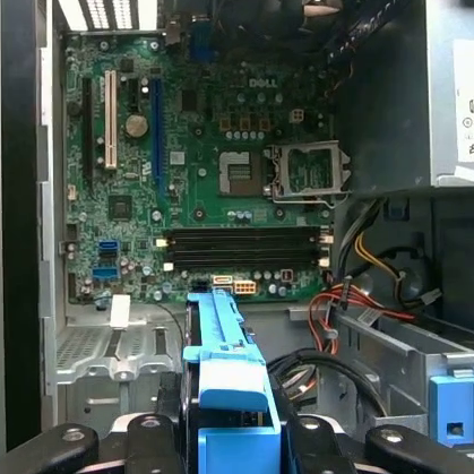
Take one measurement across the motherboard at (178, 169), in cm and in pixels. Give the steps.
Actual size ≈ 23.9 cm
Opposite edges: (67, 169), (336, 170)
Size in the image = sqrt((336 - 67)^2 + (170 - 169)^2) = 269 px
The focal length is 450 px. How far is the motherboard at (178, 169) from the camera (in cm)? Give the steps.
Distance = focal length * actual size / size in the image = 450 * 23.9 / 269 = 40.0 cm
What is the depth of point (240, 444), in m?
0.112
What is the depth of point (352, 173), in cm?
39.3
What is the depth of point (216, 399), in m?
0.116
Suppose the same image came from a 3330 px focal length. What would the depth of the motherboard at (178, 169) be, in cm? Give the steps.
Distance = focal length * actual size / size in the image = 3330 * 23.9 / 269 = 295.9 cm
